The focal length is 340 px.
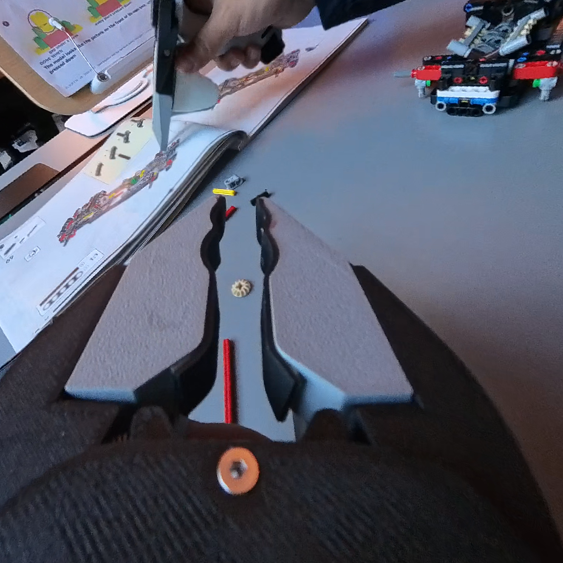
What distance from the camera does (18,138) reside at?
5.979ft

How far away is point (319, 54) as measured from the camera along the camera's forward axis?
0.389 m

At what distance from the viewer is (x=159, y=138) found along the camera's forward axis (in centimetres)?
31.0

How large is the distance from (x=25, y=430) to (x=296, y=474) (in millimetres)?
45

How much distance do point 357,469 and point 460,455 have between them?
0.019 meters

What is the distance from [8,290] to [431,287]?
34.2 cm

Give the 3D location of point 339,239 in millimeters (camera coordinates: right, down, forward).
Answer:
(35, -30, 226)

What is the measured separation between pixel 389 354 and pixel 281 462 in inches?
1.31

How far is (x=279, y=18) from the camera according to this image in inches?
10.80

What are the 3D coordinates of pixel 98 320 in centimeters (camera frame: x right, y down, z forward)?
(-4.2, 0.8, 7.6)

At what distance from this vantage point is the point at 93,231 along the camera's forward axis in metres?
0.292

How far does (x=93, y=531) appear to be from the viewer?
0.047 metres

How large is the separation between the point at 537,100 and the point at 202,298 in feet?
0.942

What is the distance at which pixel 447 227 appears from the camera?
0.209 metres

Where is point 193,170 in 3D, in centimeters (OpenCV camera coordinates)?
(-8.0, -10.1, 28.3)

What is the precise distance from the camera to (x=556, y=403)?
6.03 inches

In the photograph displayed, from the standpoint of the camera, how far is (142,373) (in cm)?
6.8
